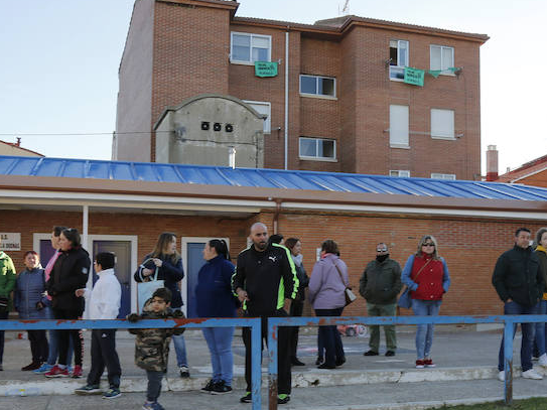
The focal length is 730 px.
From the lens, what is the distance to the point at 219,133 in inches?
1137

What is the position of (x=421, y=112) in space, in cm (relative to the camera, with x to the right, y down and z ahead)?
(714, -447, 3508)

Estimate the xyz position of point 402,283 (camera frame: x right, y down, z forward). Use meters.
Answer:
(1.81, 1.10, 10.17)

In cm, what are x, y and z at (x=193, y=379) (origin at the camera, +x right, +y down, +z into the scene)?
(-87, 190, 805)

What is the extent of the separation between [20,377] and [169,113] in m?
21.1

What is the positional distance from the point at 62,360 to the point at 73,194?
719cm

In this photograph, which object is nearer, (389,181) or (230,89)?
(389,181)

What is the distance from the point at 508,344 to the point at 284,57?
1100 inches

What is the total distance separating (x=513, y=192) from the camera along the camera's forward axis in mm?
20492

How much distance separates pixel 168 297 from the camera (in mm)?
6935

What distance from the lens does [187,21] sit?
1266 inches

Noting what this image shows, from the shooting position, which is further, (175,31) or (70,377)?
(175,31)

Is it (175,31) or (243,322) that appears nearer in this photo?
(243,322)

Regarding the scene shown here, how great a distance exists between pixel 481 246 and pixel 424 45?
64.0ft

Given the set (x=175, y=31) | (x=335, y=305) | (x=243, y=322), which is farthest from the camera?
(x=175, y=31)

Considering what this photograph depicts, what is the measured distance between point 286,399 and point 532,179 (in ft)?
116

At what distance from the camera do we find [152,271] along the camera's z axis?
785cm

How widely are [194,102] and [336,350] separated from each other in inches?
821

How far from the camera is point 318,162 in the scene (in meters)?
34.8

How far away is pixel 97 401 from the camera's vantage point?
23.7ft

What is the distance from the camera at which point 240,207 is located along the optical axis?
16.5 metres

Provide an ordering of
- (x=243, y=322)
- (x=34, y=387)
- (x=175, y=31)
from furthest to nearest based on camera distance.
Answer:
(x=175, y=31) > (x=34, y=387) > (x=243, y=322)

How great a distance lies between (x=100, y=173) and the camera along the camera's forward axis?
58.6 feet
